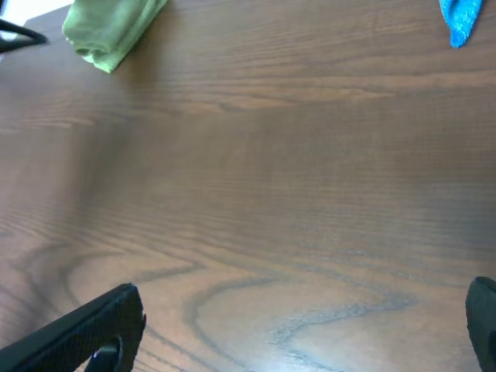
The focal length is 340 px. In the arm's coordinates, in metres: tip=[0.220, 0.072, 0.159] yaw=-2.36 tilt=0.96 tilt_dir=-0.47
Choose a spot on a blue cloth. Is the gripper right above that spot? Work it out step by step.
Blue cloth: at (459, 14)
Going straight down, the gripper lands at: (394, 333)
Error right in the picture ≈ 0.090 m
Error up in the picture ≈ 0.257 m
Picture right, in the arm's axes = (cos(yaw), sin(yaw)) = (cos(-2.36), sin(-2.36)) = (-0.710, -0.704)
Picture up, in the arm's axes = (-sin(yaw), cos(yaw)) = (0.704, -0.710)
Move = error right * picture right + error up * picture up = 0.090 * (-0.710, -0.704) + 0.257 * (0.704, -0.710) = (0.117, -0.246) m
Target = tip + move = (0.220, 0.072) + (0.117, -0.246) = (0.337, -0.174) m
Distance to move = sqrt(0.117^2 + (-0.246)^2) = 0.272 m
Lined up (within 0.02 m)? 0.272 >= 0.02, so no
